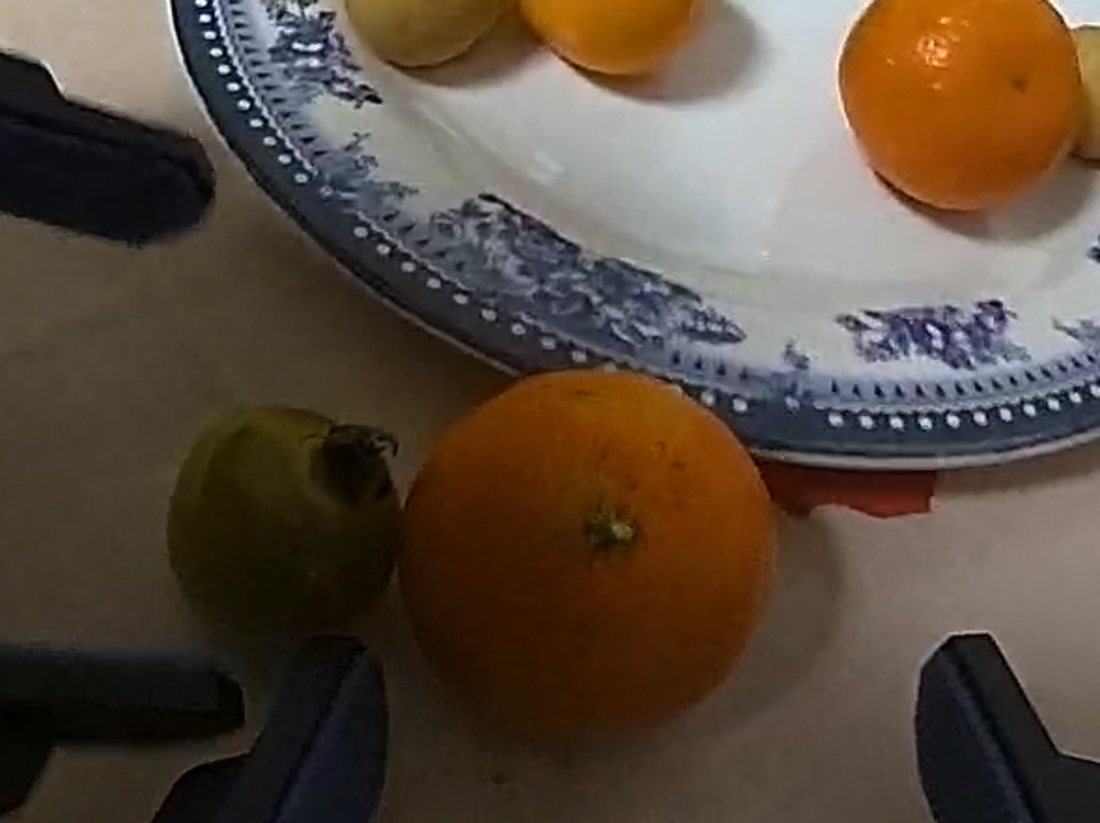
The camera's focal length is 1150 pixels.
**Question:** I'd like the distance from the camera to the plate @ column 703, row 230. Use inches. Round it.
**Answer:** 7in.

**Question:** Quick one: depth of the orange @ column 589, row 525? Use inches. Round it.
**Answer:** 4in.

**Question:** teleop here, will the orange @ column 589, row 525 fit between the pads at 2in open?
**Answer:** Yes.

